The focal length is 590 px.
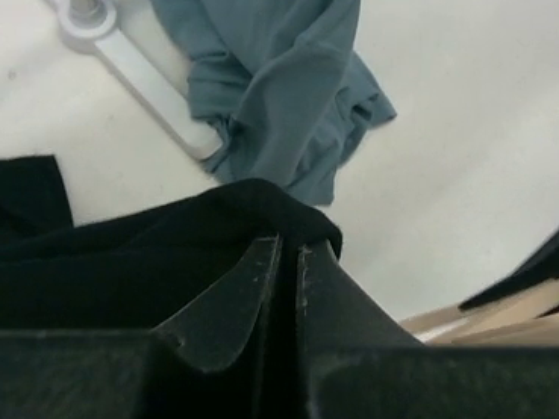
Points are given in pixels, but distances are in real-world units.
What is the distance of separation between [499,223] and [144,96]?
38.3cm

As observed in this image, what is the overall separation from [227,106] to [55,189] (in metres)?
0.176

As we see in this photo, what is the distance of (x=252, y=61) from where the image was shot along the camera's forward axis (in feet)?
1.684

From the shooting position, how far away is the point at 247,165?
1.851ft

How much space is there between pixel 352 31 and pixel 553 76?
0.385 meters

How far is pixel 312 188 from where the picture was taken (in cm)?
57.0

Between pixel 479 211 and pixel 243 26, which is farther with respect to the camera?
pixel 479 211

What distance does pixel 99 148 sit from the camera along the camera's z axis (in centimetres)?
57.7

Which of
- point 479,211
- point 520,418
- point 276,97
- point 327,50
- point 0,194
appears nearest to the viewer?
point 520,418

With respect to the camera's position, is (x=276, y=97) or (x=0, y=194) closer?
(x=276, y=97)

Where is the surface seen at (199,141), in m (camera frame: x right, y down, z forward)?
(-0.076, -0.066, 0.567)

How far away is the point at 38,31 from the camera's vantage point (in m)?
0.594

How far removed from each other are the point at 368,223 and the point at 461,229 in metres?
0.099

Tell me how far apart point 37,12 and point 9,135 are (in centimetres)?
13.2

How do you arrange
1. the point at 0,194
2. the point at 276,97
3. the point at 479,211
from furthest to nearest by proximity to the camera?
the point at 479,211 > the point at 0,194 > the point at 276,97

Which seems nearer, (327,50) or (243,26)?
(327,50)

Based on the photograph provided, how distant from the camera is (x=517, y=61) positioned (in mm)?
653

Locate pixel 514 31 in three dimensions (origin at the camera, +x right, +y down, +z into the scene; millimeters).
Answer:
(277, -210, 662)

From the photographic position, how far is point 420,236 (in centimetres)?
59.5

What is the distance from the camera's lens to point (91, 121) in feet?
1.906

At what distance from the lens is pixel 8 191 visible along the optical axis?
549mm

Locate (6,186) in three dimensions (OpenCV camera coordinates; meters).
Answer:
(-0.246, -0.022, 0.551)

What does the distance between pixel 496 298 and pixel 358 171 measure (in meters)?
0.365
